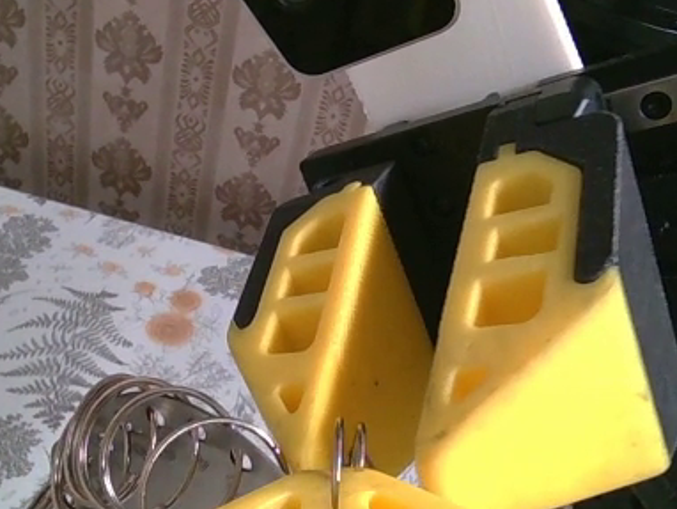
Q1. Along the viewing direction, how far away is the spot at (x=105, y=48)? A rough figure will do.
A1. Estimated at 67 cm.

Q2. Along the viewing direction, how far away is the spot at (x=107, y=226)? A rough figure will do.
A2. Estimated at 69 cm.

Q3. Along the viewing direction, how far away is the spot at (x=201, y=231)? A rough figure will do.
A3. Estimated at 78 cm.

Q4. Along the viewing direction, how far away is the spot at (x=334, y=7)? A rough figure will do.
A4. Estimated at 14 cm.

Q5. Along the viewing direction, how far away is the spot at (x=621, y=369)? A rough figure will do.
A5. Estimated at 10 cm.

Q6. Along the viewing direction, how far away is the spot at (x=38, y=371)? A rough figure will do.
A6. Estimated at 53 cm.

